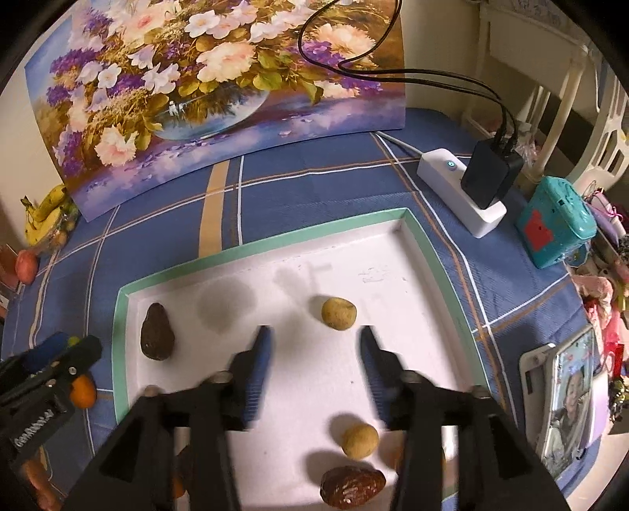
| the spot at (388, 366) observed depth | 8.4 cm. |
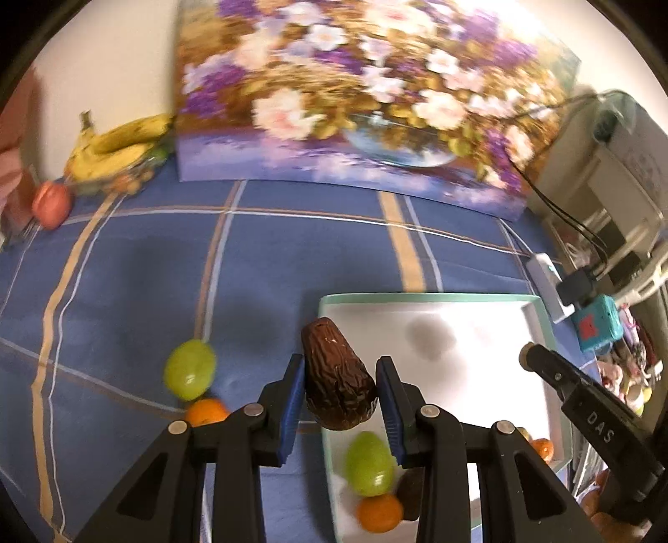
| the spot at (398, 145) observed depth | 29.5 cm. |
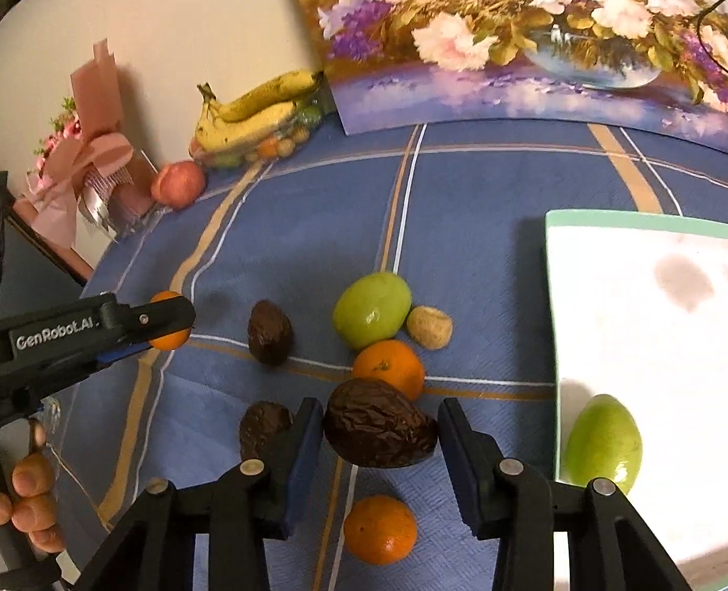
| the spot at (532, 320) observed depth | 17.2 cm. |
